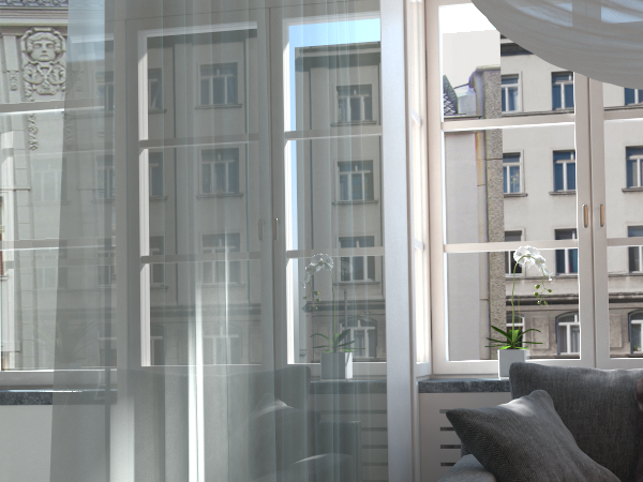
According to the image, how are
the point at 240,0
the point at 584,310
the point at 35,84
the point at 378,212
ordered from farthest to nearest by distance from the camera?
the point at 584,310 → the point at 378,212 → the point at 240,0 → the point at 35,84

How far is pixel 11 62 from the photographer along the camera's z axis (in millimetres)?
1123

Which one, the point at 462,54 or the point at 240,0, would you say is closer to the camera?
the point at 240,0

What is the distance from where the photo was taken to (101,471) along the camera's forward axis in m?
1.26

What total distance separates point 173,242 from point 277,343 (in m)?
0.54

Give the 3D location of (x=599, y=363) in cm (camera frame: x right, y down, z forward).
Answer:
(115, 51, 382)

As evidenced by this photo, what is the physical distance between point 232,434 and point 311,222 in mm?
714

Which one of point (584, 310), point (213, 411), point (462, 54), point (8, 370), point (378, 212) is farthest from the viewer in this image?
point (462, 54)

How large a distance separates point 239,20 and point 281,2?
0.97ft

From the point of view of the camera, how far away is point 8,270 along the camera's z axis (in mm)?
1089

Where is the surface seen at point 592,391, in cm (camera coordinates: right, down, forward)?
(94, 52, 320)

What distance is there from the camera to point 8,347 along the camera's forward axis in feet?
3.54

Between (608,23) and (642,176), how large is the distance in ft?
193

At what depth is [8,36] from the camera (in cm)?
112

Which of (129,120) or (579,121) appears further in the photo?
(579,121)

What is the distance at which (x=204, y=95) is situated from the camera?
1.68 m

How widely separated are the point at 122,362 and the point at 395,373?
2.01 m

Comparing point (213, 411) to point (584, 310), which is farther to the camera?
point (584, 310)

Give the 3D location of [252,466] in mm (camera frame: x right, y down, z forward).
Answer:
(-133, 433, 1811)

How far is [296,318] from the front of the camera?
7.01 ft

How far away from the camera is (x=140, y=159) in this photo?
1427 mm

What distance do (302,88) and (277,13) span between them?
220 mm

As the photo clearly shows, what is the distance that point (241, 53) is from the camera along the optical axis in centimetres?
188
